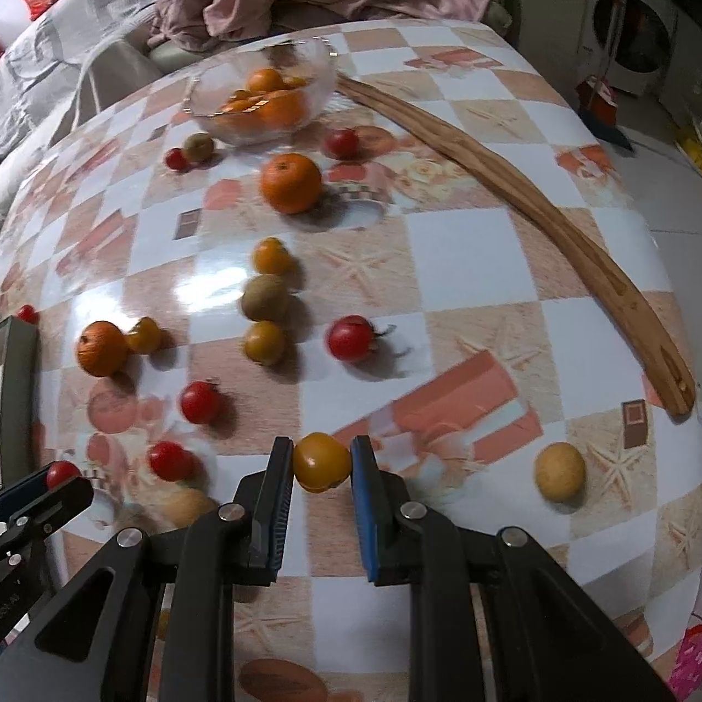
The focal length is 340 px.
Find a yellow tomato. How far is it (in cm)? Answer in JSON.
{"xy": [323, 462], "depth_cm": 11.0}
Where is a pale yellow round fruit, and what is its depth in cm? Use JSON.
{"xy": [561, 469], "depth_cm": 11.0}
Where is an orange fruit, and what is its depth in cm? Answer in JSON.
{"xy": [289, 177], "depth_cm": 16.8}
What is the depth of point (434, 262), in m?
0.168
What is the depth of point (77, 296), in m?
0.226
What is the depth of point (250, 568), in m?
0.062
